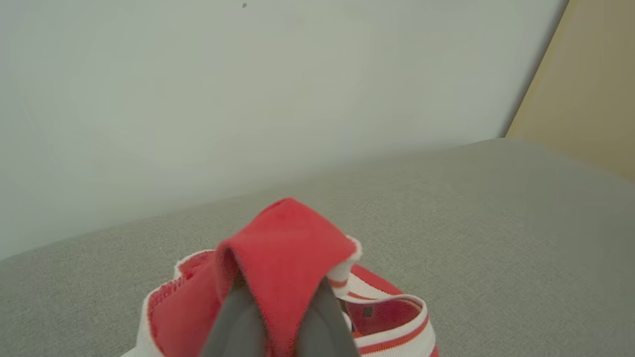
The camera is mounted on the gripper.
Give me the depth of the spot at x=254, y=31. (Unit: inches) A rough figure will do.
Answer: 17 in
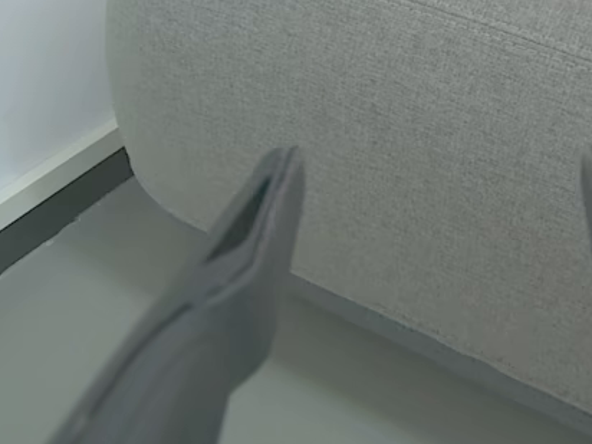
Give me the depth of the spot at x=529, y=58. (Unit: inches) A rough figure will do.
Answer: 13 in
